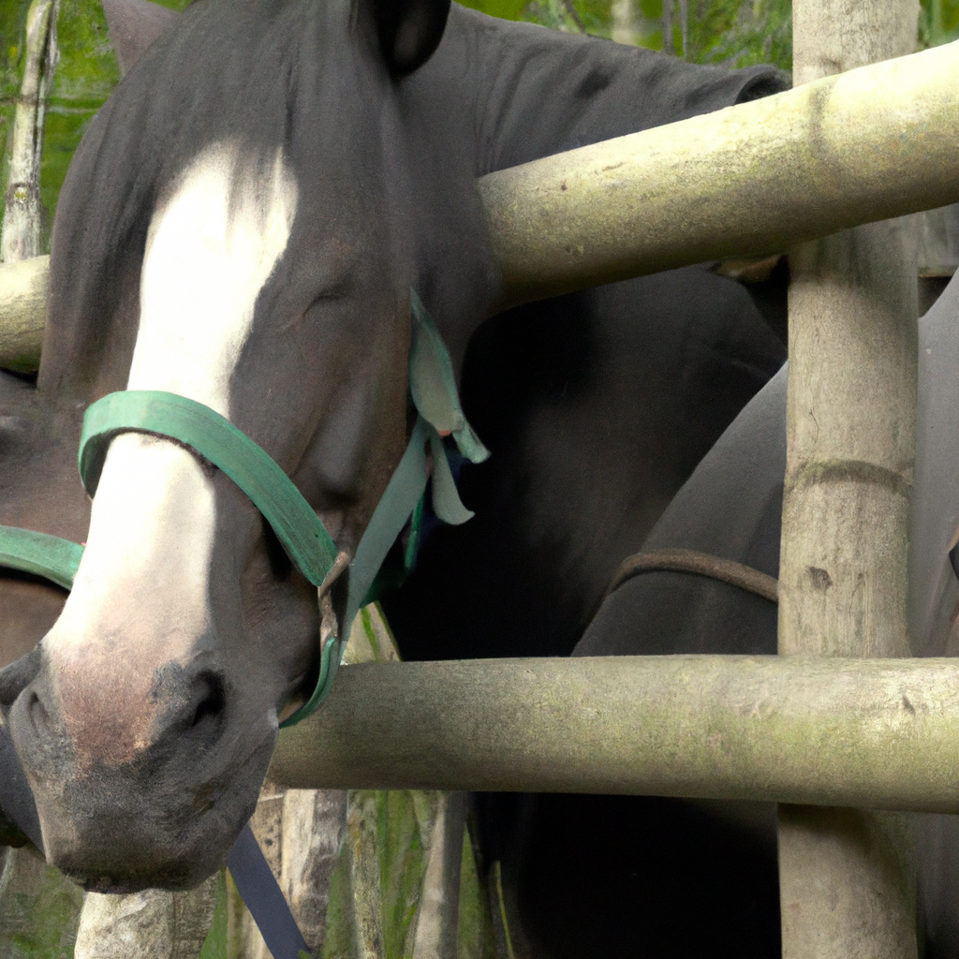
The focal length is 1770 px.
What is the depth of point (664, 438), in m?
1.718
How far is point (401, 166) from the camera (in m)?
1.448
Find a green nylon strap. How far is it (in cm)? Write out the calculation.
Pixel: (221, 455)
Edge pixels: (97, 400), (335, 548)
Size in pixels = sqrt((335 - 97)^2 + (548 - 400)^2) = 280 px
Actual size ≈ 20.0 cm
Depth = focal length * actual size / size in pixels = 1770 * 20.0 / 280 = 126.4 cm
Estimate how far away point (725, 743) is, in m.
1.331
